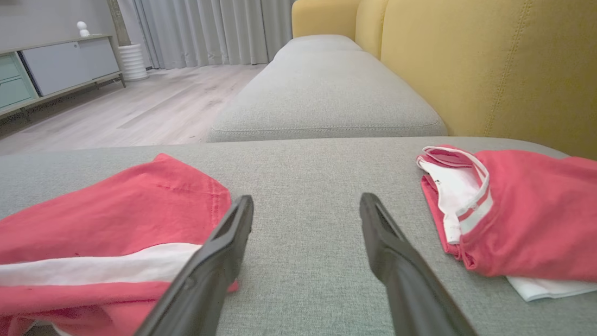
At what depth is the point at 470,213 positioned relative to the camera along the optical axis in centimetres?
17.8

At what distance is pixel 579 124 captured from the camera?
1.522 feet

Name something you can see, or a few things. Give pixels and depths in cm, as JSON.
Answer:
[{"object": "garment", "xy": [90, 225], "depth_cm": 18.9}, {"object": "yellow backrest", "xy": [497, 46], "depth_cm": 46.0}]

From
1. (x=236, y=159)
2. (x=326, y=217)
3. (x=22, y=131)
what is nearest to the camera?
(x=326, y=217)

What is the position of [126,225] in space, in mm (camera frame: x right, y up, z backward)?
(-127, -43, -196)

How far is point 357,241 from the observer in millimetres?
210

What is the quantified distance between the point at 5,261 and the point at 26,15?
9.593ft

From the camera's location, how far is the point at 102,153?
40.4 cm

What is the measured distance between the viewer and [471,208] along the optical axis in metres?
0.180

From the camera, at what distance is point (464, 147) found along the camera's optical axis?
37.5 centimetres

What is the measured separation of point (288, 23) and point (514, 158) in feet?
11.476

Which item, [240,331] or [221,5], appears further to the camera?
[221,5]

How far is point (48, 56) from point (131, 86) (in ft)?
2.789

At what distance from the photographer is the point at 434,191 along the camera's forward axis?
0.818 ft

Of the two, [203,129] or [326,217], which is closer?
[326,217]

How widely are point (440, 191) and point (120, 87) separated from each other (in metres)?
3.277

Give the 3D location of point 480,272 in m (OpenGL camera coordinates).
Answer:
(0.121, -0.069, -0.170)

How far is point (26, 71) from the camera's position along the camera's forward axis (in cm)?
177.1
